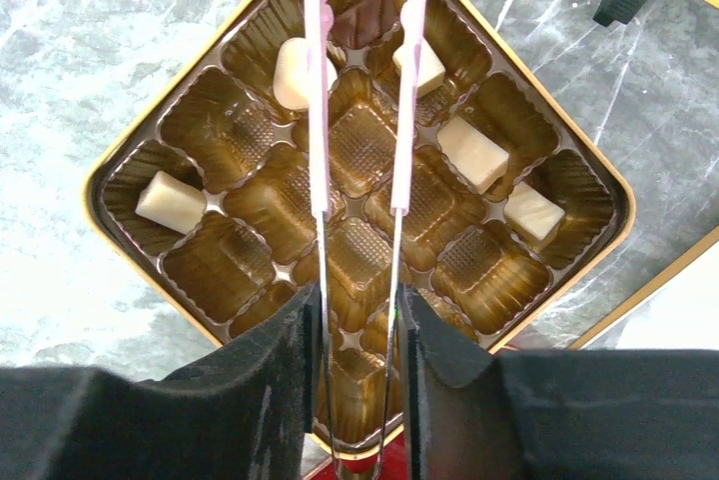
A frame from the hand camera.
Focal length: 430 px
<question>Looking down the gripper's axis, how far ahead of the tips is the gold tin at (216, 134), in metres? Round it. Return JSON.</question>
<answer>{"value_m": 0.10}</answer>
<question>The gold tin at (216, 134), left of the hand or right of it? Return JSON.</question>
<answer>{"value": "left"}</answer>
